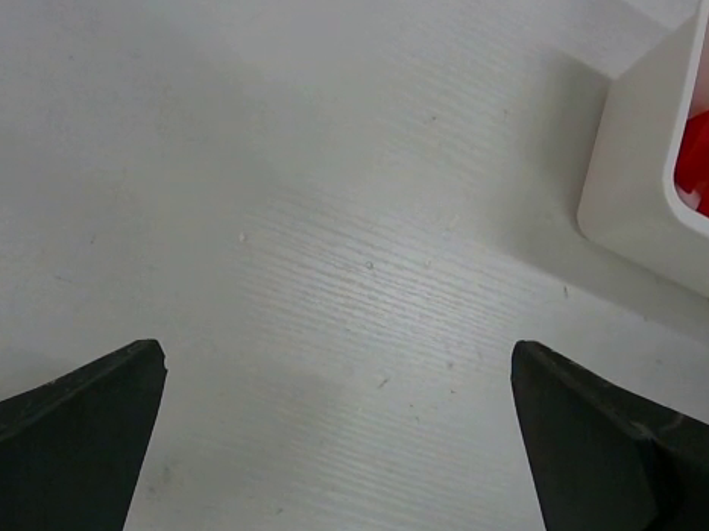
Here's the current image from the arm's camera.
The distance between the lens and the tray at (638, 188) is 212 mm.
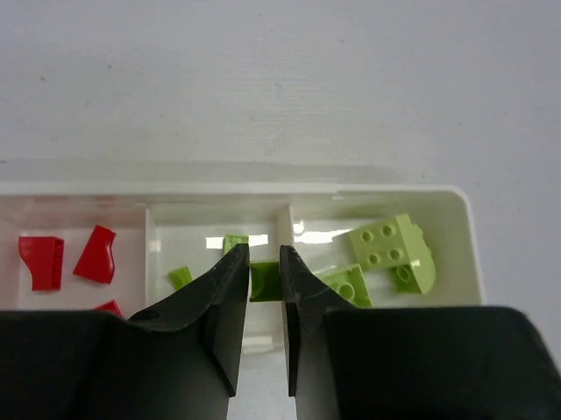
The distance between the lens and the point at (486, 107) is 327 mm.
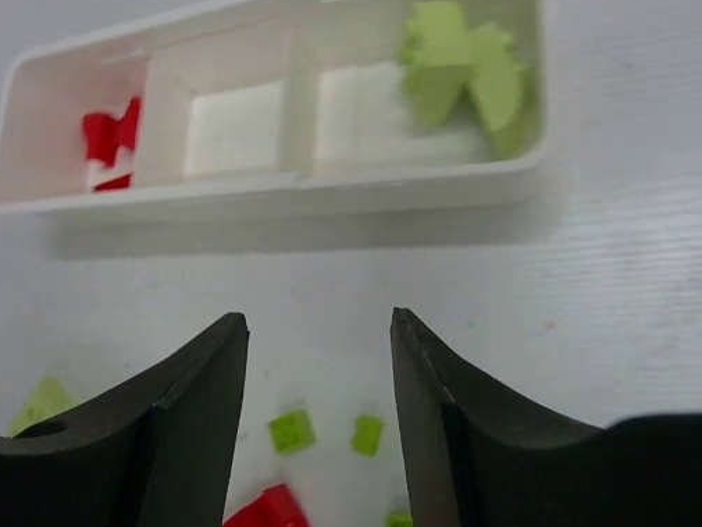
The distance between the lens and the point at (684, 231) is 217 mm.
